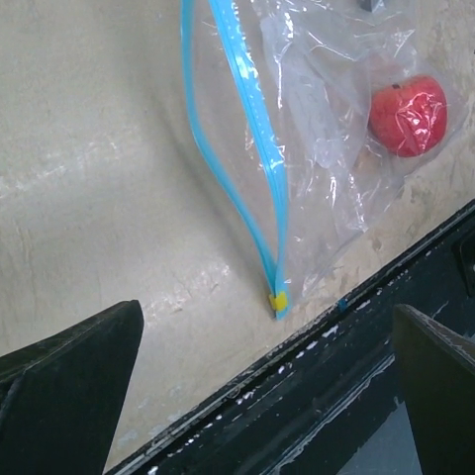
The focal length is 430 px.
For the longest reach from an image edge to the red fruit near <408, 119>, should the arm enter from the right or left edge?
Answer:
left
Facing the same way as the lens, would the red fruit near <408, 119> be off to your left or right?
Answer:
right
